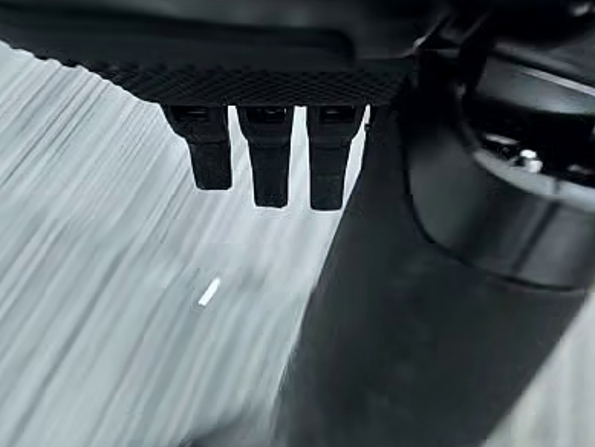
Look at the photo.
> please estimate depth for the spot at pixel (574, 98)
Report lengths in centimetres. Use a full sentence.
From where the picture was taken, the spot at pixel (574, 98) is about 6.4 centimetres away.
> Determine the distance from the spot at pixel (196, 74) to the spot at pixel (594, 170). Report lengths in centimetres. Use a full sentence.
The real-world distance between the spot at pixel (196, 74) and the spot at pixel (594, 170) is approximately 6.2 centimetres.
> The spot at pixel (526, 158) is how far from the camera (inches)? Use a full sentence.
Looking through the camera, the spot at pixel (526, 158) is about 2.7 inches away.
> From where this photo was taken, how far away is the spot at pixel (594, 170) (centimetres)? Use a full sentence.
The spot at pixel (594, 170) lies at roughly 6.6 centimetres from the camera.
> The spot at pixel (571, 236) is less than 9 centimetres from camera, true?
Yes
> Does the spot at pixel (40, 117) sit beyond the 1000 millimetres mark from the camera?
No
